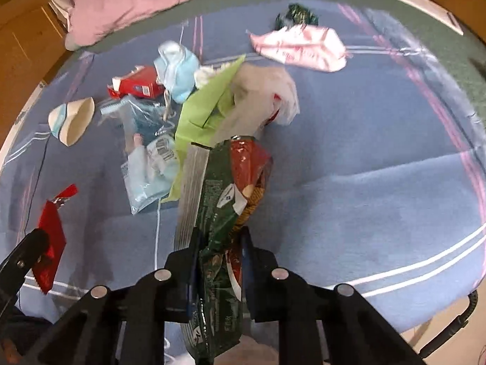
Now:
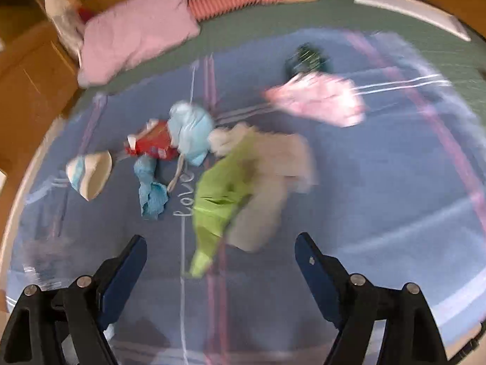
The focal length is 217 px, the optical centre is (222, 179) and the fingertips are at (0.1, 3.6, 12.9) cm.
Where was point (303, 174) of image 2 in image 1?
[290, 100]
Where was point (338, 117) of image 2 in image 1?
[324, 62]
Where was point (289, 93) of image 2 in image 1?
[276, 39]
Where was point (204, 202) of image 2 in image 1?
[187, 126]
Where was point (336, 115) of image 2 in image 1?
[322, 60]
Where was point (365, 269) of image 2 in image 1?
[352, 201]
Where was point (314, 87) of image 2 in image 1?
[300, 33]
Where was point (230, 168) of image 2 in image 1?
[216, 89]
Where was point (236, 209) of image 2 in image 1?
[219, 133]
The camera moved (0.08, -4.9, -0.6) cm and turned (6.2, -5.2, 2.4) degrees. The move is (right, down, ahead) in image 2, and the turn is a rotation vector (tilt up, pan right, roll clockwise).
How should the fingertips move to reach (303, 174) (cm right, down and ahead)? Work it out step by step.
Match in image 1: (290, 100)
Lens distortion: too large to triangulate
Estimated depth ≈ 19.0 cm
Right of the camera ≈ 7.5 cm
Down from the camera ≈ -0.4 cm
From the fingertips = (right, down, depth) - fingertips = (7.5, -0.4, 19.0) - (0.1, 3.6, 12.9) = (7.4, -4.0, 6.1) cm
Would closing now pinch that exact spot? no
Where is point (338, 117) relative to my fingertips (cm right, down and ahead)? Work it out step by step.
Match in image 1: (324, 62)
Lens distortion: too large to triangulate
Estimated depth ≈ 21.4 cm
Right of the camera ≈ 13.3 cm
Down from the camera ≈ -7.1 cm
From the fingertips = (right, down, depth) - fingertips = (13.3, -7.1, 21.4) - (0.1, 3.6, 12.9) = (13.2, -10.7, 8.5) cm
Would closing now pinch that exact spot? no
